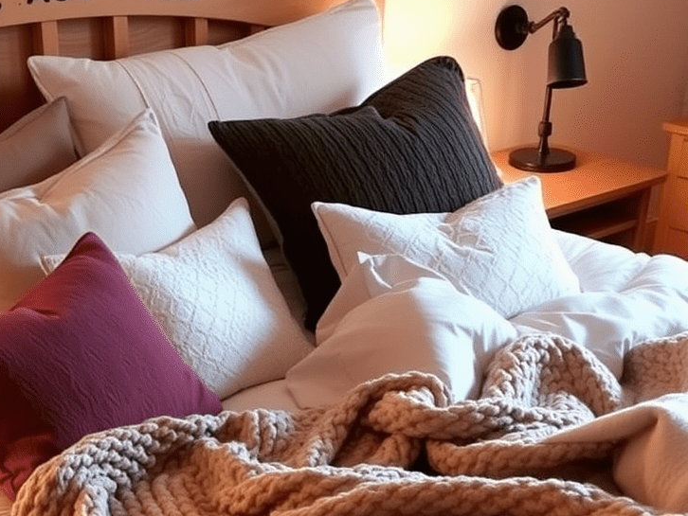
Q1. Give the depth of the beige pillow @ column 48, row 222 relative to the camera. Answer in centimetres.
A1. 317.2 centimetres

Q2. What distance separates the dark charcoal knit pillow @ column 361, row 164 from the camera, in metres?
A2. 3.429 metres

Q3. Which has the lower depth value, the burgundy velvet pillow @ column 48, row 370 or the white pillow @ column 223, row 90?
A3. the burgundy velvet pillow

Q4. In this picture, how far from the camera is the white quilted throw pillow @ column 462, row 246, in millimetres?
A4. 3311 millimetres

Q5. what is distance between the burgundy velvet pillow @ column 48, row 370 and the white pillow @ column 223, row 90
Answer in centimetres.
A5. 96.3 centimetres

